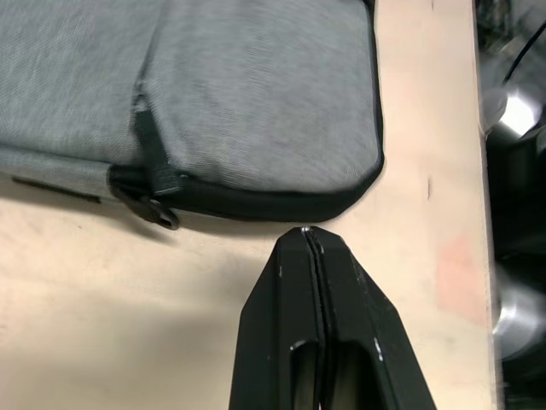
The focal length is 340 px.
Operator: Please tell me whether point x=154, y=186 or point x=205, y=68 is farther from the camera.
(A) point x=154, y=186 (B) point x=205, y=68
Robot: B
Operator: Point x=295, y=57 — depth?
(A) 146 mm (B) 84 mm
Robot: A
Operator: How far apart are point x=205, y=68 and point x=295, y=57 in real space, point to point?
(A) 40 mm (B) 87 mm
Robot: A
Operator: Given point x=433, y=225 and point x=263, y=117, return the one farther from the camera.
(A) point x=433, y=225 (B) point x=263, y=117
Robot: A
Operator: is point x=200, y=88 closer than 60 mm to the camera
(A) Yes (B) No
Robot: B
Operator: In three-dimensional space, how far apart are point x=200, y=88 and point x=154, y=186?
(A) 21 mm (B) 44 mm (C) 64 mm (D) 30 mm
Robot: B
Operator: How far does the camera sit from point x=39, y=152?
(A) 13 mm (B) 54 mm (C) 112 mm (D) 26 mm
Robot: C
